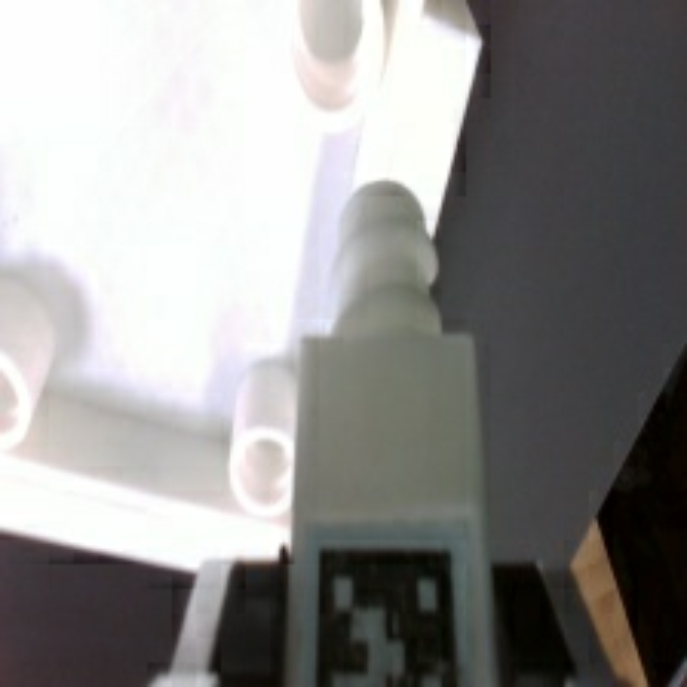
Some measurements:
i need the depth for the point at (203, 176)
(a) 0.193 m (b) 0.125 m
(a)
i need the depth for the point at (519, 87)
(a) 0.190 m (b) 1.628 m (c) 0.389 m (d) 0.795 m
(a)
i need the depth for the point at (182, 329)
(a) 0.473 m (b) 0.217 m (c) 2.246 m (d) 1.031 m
(b)
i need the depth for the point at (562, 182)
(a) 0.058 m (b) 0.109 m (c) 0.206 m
(c)
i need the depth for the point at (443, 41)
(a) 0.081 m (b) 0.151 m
(b)
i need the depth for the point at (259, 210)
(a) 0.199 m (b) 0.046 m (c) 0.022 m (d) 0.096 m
(a)
